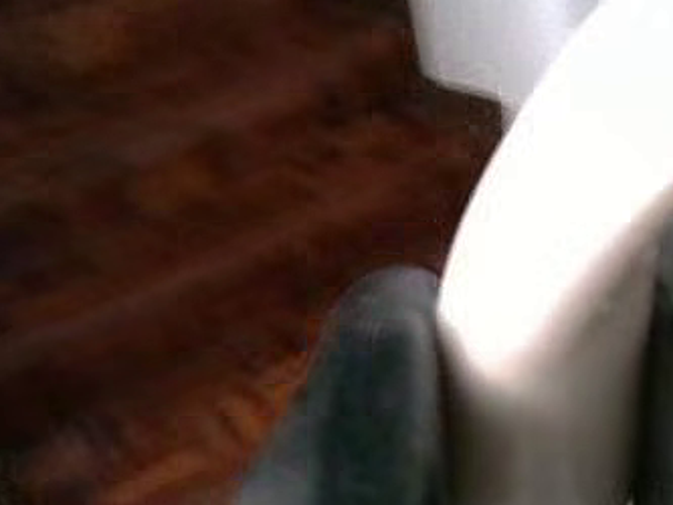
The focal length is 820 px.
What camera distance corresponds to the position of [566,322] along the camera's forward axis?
64 mm

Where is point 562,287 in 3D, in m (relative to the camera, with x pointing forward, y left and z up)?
(0.063, -0.018, -0.003)

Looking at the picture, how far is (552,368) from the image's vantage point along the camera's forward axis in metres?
0.07

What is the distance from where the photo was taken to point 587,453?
7.2 cm

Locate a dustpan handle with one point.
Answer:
[599, 239]

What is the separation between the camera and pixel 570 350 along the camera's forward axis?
66 mm

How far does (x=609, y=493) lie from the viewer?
0.08 metres

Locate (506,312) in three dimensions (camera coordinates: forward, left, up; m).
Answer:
(0.067, -0.014, -0.005)

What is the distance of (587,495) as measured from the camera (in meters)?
0.08

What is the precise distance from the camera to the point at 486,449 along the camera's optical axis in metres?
0.07

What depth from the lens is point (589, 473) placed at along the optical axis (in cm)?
7.4
